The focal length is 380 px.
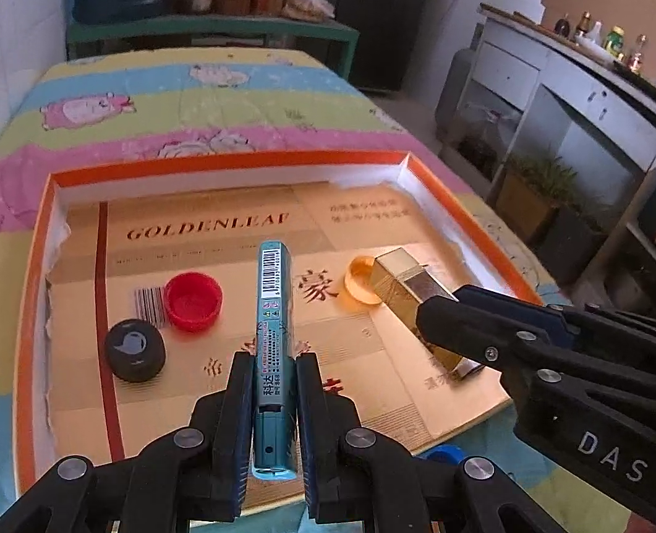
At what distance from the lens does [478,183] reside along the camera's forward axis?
145.5 cm

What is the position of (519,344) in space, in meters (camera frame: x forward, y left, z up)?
(0.108, -0.061, -0.024)

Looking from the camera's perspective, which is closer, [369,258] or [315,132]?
[369,258]

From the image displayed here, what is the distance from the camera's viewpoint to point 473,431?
0.186 meters

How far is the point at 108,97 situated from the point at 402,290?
433 mm

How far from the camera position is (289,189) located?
30.0cm

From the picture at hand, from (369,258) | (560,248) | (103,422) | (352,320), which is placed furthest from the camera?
(560,248)

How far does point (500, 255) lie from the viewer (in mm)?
262

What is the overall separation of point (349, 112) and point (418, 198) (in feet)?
0.661

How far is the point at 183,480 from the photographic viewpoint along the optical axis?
0.215 ft

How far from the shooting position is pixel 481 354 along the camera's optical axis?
0.409 ft

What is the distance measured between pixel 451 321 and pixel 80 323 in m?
0.177

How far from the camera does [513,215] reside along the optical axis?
1308mm

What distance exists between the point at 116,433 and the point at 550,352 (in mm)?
172

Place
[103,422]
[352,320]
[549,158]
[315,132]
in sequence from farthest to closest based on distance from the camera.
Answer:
[549,158] > [315,132] > [352,320] > [103,422]

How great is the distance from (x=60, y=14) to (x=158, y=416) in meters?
0.912

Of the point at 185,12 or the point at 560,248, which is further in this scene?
the point at 560,248

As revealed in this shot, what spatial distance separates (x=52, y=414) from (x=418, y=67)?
8.368ft

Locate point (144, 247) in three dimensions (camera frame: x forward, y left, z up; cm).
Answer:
(21.8, 11.4, 1.2)

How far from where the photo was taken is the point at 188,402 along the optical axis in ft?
0.530

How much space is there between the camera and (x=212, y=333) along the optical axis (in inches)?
7.45

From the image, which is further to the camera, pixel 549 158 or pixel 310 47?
pixel 310 47

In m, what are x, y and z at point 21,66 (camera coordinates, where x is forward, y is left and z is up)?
(0.358, 0.429, 0.294)
